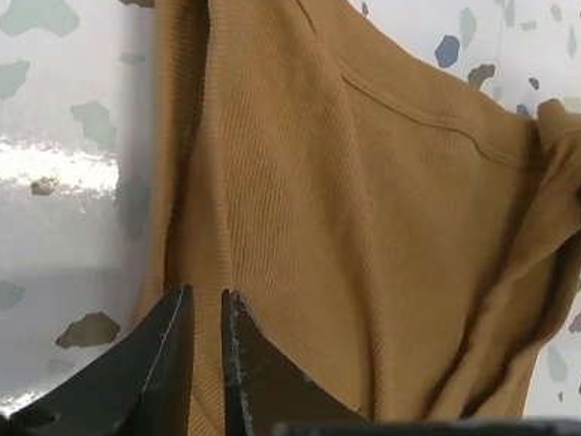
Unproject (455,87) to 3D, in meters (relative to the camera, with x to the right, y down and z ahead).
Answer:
(0.067, -0.053, 0.242)

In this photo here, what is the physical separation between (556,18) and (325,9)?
5.66 inches

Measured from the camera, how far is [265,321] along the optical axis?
19.9cm

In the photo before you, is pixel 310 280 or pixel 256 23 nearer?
pixel 256 23

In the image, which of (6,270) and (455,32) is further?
(455,32)

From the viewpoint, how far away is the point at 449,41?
250 mm

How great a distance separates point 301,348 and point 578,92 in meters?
0.199

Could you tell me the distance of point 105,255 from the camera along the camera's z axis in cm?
17.7

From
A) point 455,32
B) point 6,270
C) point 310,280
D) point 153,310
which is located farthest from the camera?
point 455,32

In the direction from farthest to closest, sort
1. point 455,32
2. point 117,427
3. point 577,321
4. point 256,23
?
point 577,321 > point 455,32 > point 256,23 > point 117,427

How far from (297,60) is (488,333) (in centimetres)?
14.7

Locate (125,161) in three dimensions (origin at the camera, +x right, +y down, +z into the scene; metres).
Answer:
(-0.052, -0.018, 0.178)

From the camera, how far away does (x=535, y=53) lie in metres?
0.281

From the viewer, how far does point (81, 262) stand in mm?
173

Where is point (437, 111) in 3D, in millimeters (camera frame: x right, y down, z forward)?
(58, -43, 238)

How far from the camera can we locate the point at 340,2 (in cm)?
20.9

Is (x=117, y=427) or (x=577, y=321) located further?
(x=577, y=321)

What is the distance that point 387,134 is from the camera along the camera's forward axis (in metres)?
0.228

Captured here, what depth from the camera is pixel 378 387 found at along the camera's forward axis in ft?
0.734

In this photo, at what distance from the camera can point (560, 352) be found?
30.6 cm

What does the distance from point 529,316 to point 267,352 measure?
21.0 cm

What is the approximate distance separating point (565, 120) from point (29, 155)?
8.46 inches

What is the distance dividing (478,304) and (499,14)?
0.129 meters
